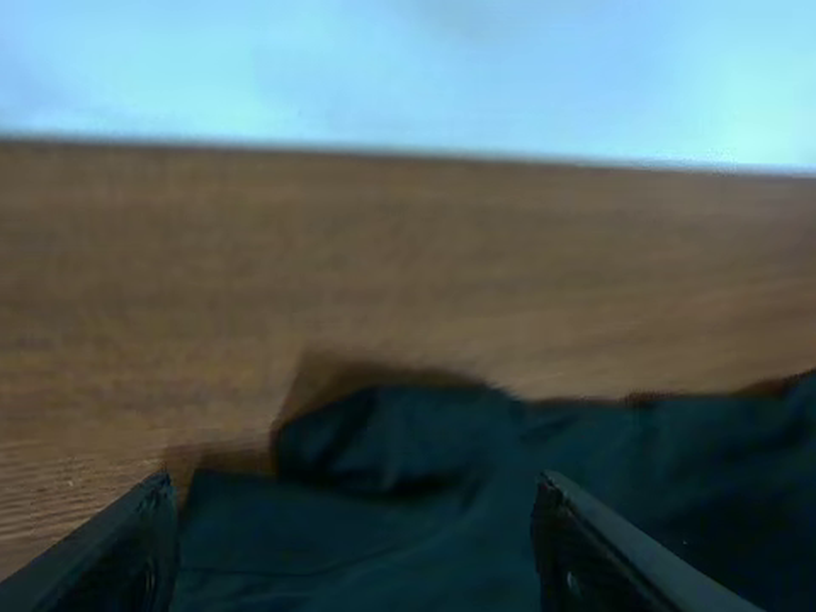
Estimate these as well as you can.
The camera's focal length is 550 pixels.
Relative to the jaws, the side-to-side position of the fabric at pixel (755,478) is 243 mm to the right.
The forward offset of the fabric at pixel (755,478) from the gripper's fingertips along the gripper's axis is 184 mm.
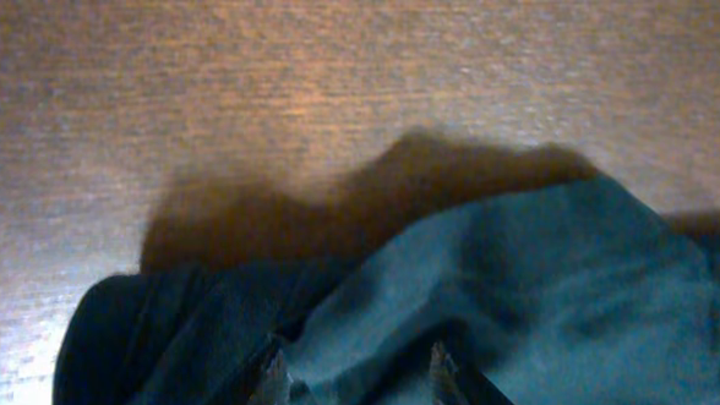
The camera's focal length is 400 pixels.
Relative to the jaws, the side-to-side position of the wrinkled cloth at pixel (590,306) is 68 mm to the right.
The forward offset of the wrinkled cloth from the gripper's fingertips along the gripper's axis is 23 mm.
